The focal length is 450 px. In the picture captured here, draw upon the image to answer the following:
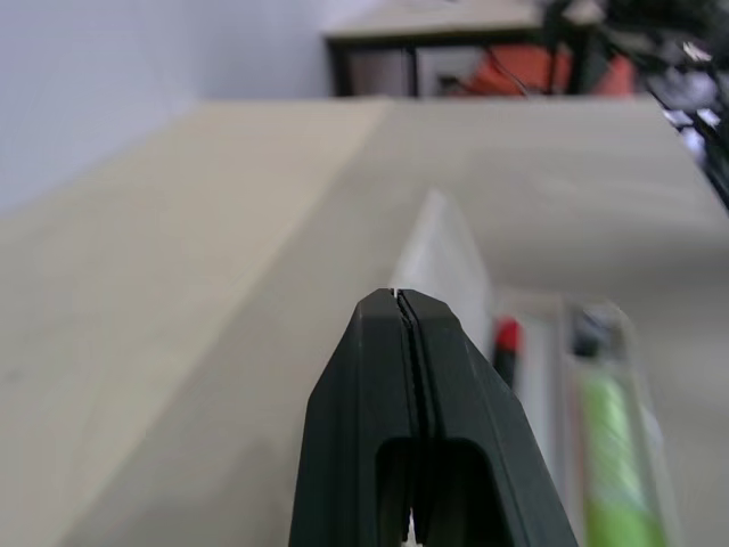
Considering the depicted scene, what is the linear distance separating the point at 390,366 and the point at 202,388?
249 millimetres

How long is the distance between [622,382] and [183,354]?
0.274m

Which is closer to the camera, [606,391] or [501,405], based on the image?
[501,405]

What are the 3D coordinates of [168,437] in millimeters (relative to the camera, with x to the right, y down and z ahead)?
(-114, 94, 258)

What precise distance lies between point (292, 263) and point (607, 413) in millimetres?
248

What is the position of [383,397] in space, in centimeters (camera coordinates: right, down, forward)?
(0.3, 1.7, 6.3)

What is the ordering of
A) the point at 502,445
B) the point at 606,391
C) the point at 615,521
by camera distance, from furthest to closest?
the point at 606,391 → the point at 615,521 → the point at 502,445

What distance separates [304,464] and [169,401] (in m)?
0.253

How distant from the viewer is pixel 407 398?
6.4 cm

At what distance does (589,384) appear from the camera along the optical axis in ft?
0.806

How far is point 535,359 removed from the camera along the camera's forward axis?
25.9cm

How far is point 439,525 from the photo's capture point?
6.5 centimetres

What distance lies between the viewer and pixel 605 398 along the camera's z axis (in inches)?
9.39

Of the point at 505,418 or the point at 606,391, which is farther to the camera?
the point at 606,391

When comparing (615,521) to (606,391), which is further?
(606,391)

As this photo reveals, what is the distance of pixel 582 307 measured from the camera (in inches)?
11.48

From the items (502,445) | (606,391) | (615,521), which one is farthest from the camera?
(606,391)

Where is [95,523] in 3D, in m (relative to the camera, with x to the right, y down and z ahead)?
(-0.134, 0.124, 0.221)

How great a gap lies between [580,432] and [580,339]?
6.6 cm

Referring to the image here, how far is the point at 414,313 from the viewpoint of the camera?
78 mm

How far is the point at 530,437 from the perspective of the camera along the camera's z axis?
6.3cm

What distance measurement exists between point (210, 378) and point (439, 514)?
9.92 inches

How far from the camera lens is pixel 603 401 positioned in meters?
0.237
